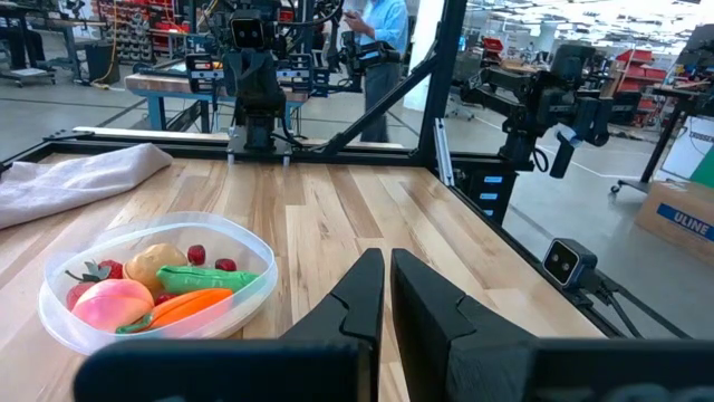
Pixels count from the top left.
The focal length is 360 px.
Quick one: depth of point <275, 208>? Approximately 542 millimeters.
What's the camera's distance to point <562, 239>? Approximately 438 millimeters.
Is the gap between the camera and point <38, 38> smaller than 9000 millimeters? Yes.
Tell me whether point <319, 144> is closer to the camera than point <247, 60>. No.
